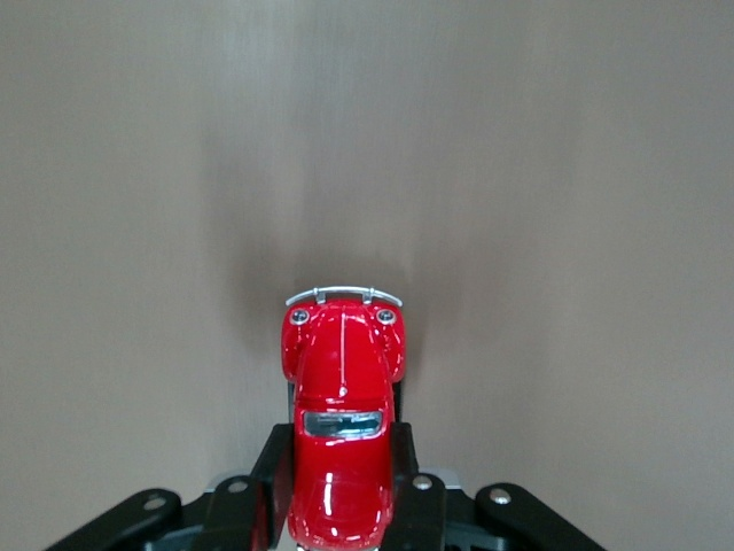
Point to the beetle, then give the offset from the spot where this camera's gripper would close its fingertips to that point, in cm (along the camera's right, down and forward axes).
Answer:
(341, 426), offset (0.1, -1.7, -2.6)

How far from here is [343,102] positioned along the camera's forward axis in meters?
0.155

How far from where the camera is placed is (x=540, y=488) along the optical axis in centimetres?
18.5

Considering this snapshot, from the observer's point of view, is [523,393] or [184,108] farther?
[523,393]

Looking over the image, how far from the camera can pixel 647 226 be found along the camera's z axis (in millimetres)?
169

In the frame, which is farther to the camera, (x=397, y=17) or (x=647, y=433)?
(x=647, y=433)

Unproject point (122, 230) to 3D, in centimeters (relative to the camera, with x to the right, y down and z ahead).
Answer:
(-8.9, -1.8, 15.7)

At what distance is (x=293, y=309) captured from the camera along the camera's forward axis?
150 millimetres

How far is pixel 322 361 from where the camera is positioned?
140 millimetres

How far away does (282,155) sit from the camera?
157 millimetres

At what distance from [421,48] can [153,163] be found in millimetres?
102

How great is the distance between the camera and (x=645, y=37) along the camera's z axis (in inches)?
6.20

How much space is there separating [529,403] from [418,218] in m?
0.087

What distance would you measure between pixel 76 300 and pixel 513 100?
17.4 centimetres

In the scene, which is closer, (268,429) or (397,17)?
(397,17)

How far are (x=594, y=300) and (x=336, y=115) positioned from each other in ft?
0.395

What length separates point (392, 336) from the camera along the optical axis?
147 millimetres

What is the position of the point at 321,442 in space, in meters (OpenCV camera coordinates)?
(-0.015, 0.050, 0.138)
